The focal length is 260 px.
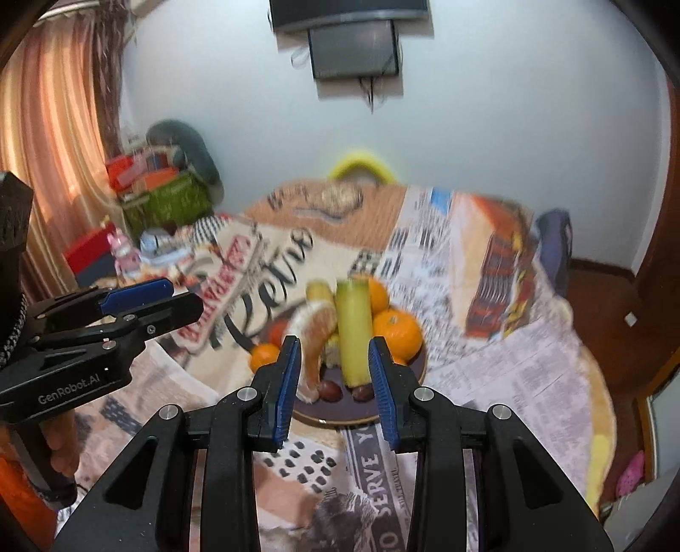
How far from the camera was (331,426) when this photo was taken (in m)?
0.233

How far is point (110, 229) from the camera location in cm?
76.6

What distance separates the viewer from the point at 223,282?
16.75 inches

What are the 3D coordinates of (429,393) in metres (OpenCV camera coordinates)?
(0.032, 0.037, 0.078)

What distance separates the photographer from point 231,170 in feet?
4.731

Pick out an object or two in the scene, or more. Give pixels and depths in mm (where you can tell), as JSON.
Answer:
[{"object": "dark wall-mounted screen", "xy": [355, 47]}, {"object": "retro newspaper-print tablecloth", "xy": [502, 370], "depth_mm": 251}]

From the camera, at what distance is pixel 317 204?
56.5 cm

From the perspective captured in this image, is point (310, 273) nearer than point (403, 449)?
No

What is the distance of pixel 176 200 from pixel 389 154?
120.9cm

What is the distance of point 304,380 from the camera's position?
0.242 meters

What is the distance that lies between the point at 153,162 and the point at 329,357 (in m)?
1.557

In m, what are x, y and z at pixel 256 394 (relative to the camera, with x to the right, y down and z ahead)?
(-0.024, 0.035, 0.075)

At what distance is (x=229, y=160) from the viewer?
54.97 inches

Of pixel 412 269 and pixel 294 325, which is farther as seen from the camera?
pixel 412 269

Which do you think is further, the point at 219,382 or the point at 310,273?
the point at 310,273

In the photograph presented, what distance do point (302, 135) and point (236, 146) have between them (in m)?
0.426

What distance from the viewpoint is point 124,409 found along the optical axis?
0.232 m

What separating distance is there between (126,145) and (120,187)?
50.1 centimetres
